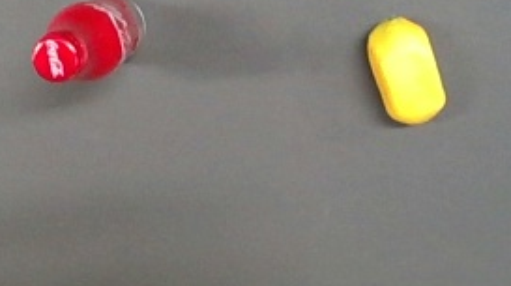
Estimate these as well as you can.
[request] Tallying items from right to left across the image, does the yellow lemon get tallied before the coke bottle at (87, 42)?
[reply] Yes.
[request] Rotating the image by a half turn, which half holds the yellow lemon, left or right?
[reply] Left.
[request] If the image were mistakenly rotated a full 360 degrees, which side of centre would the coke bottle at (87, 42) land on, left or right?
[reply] Left.
